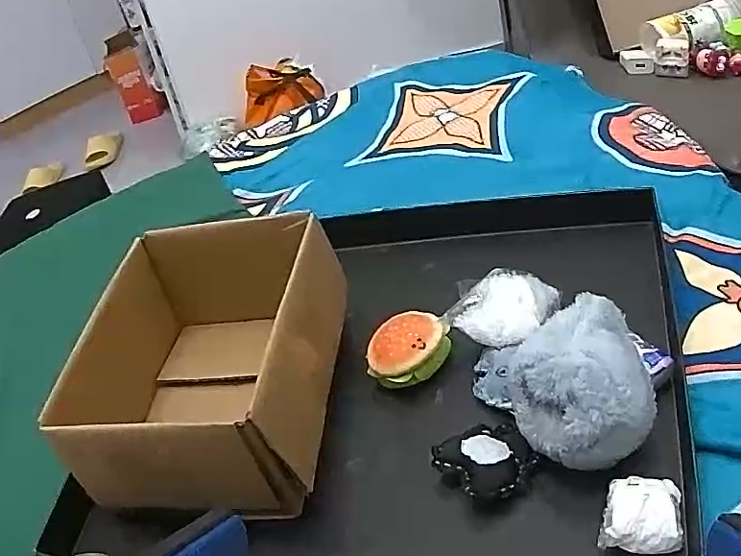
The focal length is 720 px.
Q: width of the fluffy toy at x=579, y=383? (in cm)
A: 8.2 centimeters
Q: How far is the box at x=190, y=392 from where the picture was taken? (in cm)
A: 51.5 centimeters
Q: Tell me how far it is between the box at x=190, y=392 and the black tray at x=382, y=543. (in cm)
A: 20.7 centimeters
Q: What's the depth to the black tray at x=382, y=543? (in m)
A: 0.415 meters
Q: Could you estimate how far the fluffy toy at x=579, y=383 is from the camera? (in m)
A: 0.379 meters
